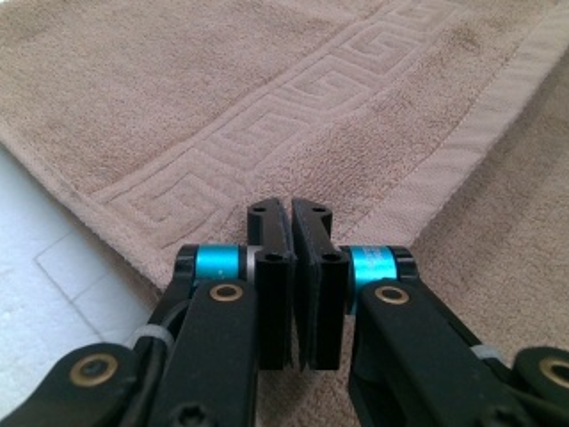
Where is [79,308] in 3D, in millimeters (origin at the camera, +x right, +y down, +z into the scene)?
(-70, 32, 124)

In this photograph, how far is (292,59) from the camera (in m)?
0.207

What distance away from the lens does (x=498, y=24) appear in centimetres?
24.3

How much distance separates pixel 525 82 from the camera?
20.5 centimetres

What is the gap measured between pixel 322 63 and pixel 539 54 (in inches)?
4.67

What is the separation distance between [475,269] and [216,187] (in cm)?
10.4

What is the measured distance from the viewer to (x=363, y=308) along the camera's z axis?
0.073 metres

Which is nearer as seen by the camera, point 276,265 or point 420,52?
point 276,265

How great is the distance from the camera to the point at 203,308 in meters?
0.066

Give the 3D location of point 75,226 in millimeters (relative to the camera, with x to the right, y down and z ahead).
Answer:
(-79, 5, 139)

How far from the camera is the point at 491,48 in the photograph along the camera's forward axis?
0.743 feet

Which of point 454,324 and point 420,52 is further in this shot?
point 420,52

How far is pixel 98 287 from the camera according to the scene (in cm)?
12.9

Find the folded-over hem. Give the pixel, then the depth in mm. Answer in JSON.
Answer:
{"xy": [454, 152], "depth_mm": 175}

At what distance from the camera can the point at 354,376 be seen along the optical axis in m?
0.078

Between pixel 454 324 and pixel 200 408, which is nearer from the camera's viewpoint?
pixel 200 408

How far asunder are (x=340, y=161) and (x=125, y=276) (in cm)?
9.9
